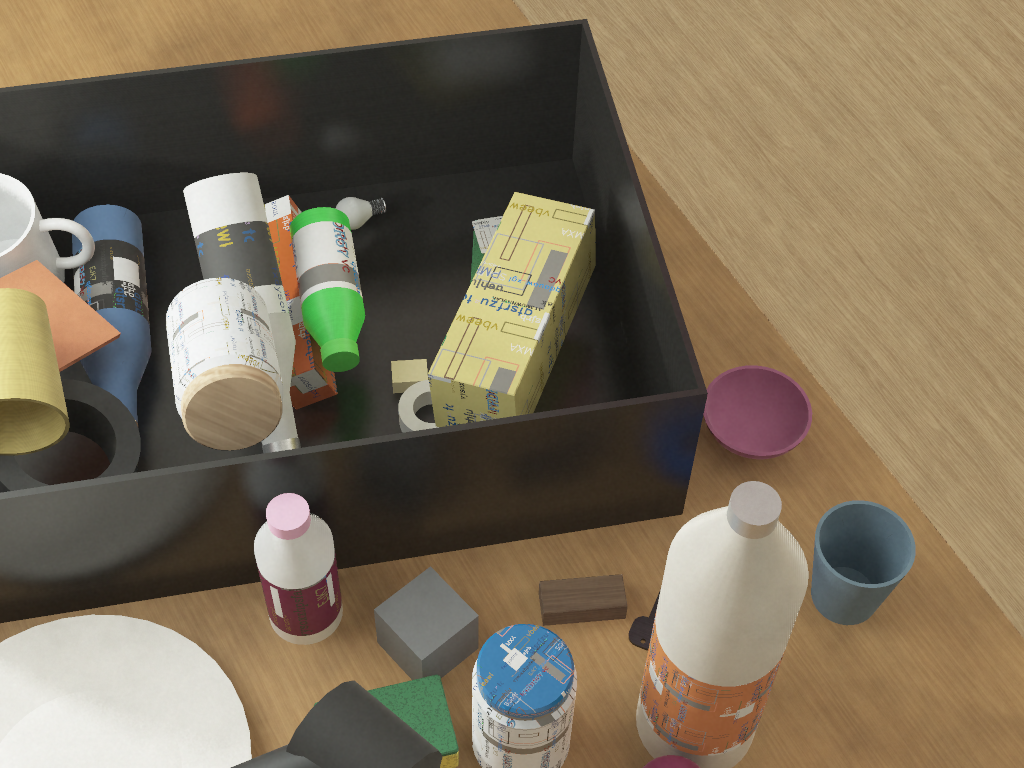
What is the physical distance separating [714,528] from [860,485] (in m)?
0.384

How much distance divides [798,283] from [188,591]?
132.8 cm

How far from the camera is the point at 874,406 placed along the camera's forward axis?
221.2 centimetres

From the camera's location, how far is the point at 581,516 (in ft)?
4.115

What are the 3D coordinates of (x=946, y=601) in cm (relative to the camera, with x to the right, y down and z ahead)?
(33.9, 17.0, 124.3)

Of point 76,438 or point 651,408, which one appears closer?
point 651,408

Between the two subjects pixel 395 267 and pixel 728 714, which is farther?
pixel 395 267

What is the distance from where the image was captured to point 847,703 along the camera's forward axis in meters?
1.191

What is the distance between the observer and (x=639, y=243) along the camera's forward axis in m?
1.271

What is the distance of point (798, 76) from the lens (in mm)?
2587

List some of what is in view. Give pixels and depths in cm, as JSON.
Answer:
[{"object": "bottle", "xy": [720, 629], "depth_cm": 96.8}, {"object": "cup", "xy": [860, 557], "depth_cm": 124.0}]

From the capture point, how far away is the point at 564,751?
113.3 cm

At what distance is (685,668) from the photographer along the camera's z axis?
1.029 meters

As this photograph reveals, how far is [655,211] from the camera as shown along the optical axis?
147.1 cm

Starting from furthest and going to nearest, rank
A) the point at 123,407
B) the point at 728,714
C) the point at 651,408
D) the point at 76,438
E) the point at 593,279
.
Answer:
the point at 593,279, the point at 76,438, the point at 123,407, the point at 651,408, the point at 728,714

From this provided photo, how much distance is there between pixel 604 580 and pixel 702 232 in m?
1.245

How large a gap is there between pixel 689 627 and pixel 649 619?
0.788 feet

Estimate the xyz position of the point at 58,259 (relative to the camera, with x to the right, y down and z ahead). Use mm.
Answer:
(-382, -105, 1342)
